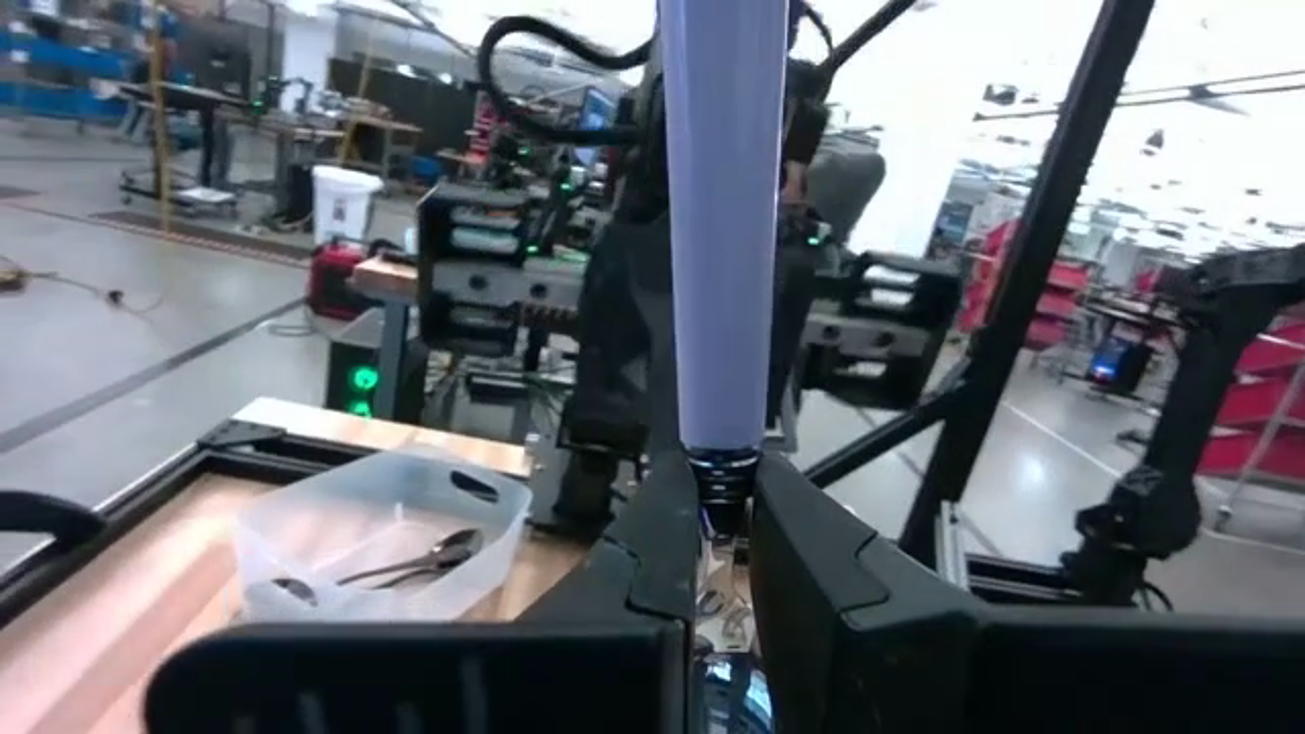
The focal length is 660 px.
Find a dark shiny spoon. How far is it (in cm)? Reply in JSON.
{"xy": [441, 551], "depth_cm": 57.3}
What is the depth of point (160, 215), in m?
4.621
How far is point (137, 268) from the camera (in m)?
3.730
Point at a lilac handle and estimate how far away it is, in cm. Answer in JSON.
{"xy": [722, 33], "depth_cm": 8.4}
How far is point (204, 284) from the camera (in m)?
3.739
